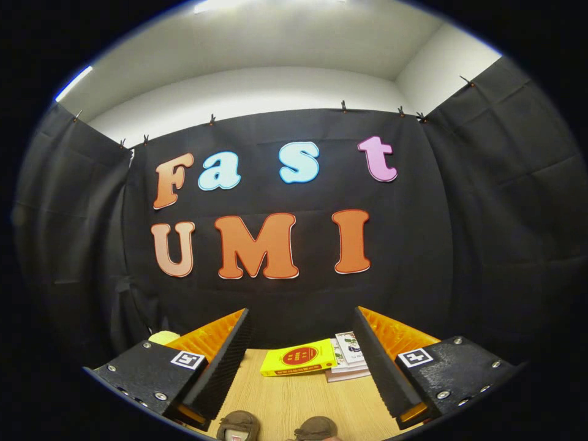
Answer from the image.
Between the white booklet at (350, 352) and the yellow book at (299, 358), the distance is 17.0 cm.
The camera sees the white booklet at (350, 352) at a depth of 49.3 cm.
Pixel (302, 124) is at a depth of 100.8 cm.
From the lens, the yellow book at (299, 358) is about 51.7 cm away.
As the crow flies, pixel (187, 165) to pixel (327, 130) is 82.0 cm.
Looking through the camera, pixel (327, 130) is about 99.3 cm away.
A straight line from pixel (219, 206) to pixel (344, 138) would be 76.2 cm long.
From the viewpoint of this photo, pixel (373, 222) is 88.1 cm away.
